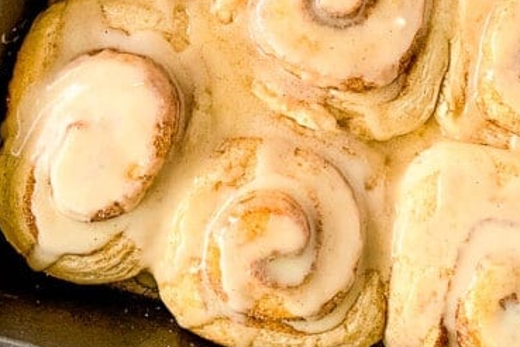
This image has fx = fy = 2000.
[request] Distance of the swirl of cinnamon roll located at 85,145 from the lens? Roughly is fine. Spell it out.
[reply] Sixty-six centimetres.
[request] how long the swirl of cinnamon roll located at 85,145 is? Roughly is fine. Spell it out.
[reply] Nine centimetres.
